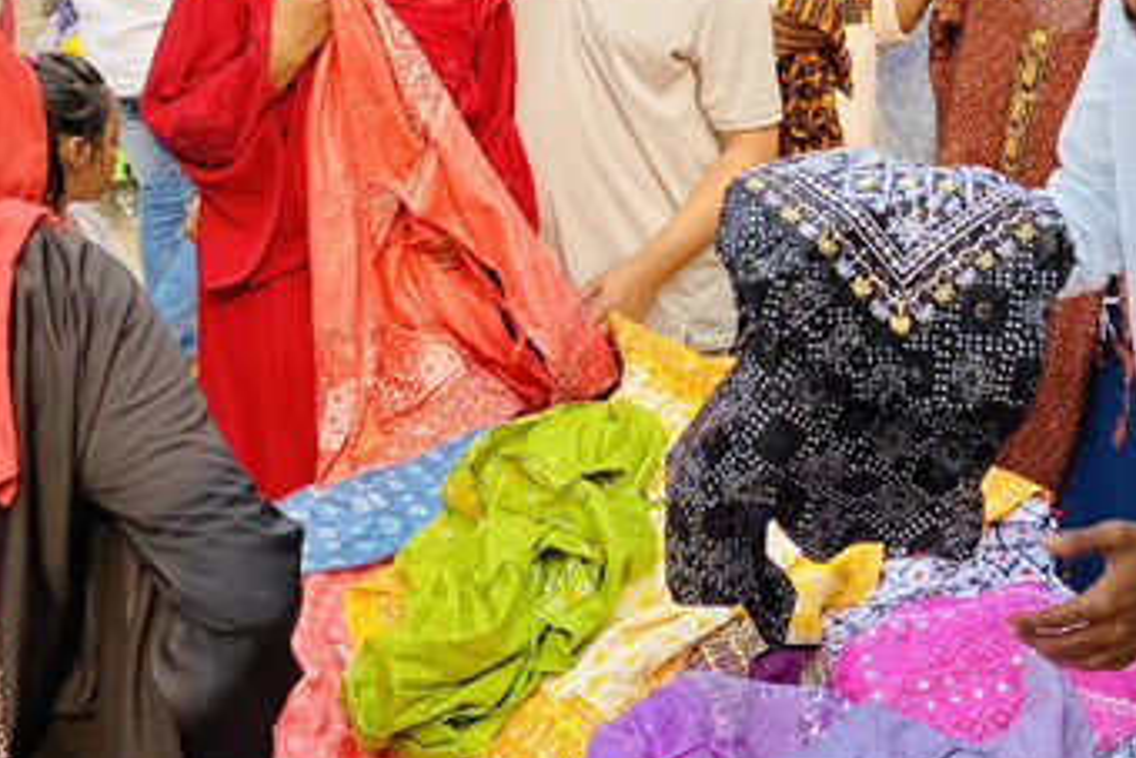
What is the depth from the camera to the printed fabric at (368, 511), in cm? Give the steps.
Opposite edges: (276, 505), (482, 434)
True size across the view ≈ 33.7 cm
Apparent size = √((482 - 276)² + (505 - 434)²) = 218 px
Focal length ≈ 1720 px
Depth = focal length · true size / apparent size = 1720 · 33.7 / 218 = 265.9 cm
